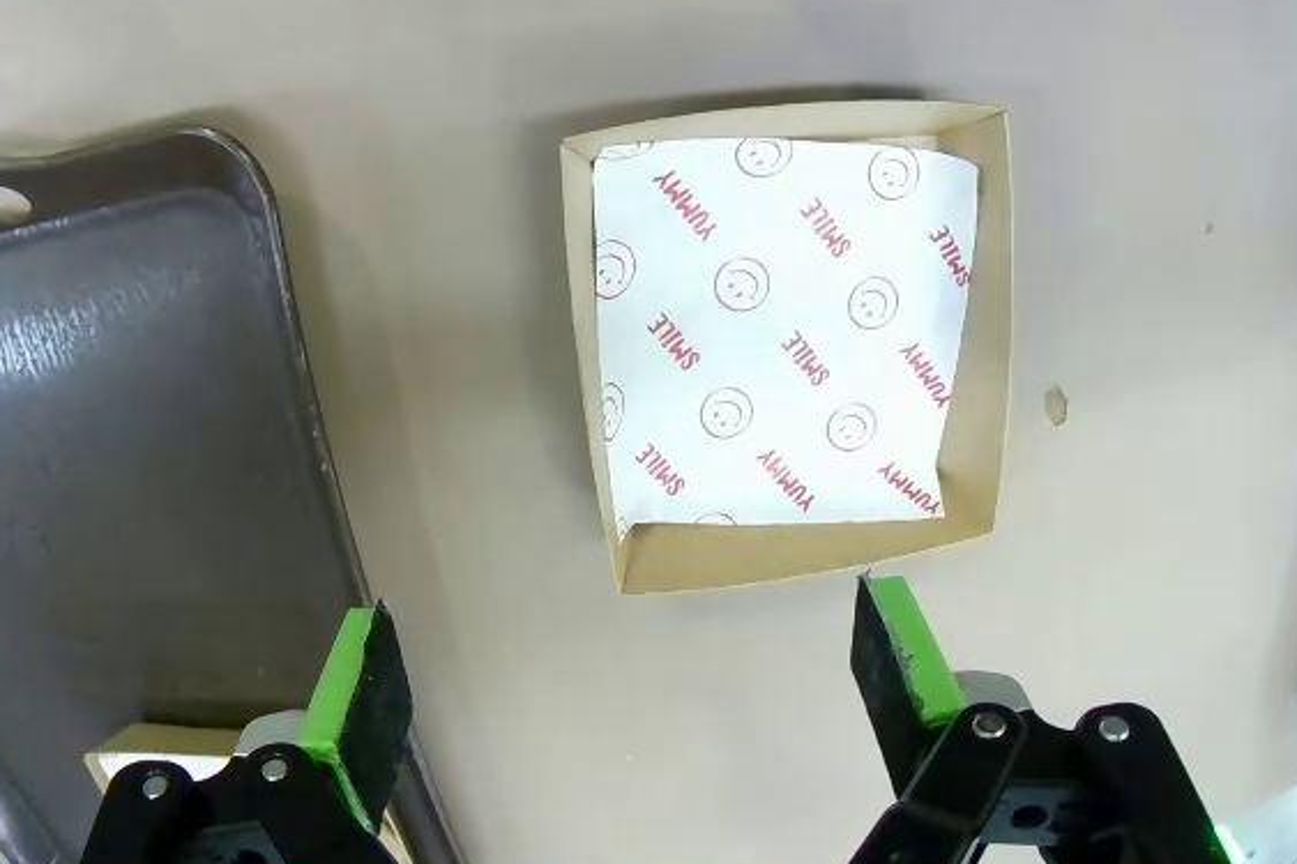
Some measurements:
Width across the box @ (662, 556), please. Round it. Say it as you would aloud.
fourteen centimetres
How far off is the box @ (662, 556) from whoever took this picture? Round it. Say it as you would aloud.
twenty-seven centimetres
